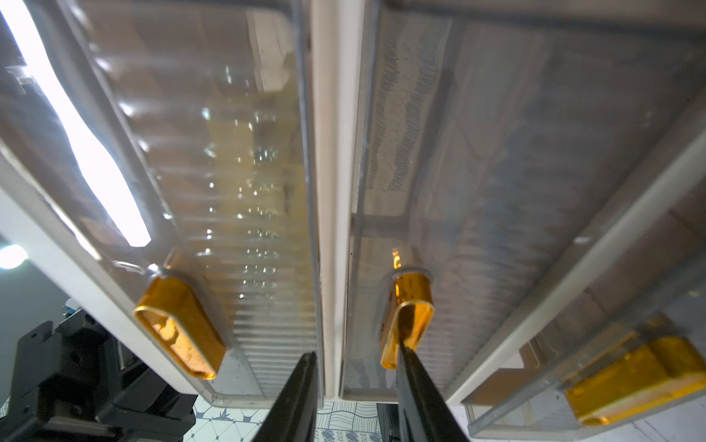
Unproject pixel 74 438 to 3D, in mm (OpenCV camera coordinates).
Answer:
(-140, 102, 134)

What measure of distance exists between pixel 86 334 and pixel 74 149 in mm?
147

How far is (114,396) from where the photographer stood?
0.137 m

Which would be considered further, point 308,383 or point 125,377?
point 125,377

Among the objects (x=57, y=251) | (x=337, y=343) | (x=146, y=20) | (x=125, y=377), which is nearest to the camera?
(x=146, y=20)

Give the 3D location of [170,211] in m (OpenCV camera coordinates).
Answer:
(-0.049, -0.002, 0.070)

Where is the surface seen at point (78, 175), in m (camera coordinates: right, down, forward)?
(-0.067, -0.010, 0.063)

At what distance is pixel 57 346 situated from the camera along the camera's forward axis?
0.458 ft

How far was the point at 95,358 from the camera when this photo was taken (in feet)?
0.488

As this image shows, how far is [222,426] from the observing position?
60.8cm

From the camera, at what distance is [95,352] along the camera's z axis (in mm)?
150

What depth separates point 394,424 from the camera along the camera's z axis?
1.480 feet

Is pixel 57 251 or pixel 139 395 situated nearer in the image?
pixel 57 251

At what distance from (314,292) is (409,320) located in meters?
0.039

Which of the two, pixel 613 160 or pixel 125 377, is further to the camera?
pixel 125 377

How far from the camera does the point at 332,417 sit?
0.631 metres

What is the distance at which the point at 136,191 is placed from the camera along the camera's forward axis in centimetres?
6.5

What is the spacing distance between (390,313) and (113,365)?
0.158 m

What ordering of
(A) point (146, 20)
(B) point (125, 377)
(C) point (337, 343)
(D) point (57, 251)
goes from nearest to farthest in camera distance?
(A) point (146, 20) < (D) point (57, 251) < (C) point (337, 343) < (B) point (125, 377)

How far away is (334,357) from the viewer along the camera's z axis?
5.09 inches

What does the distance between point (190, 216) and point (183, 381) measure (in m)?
0.118

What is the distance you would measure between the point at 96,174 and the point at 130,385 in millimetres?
135
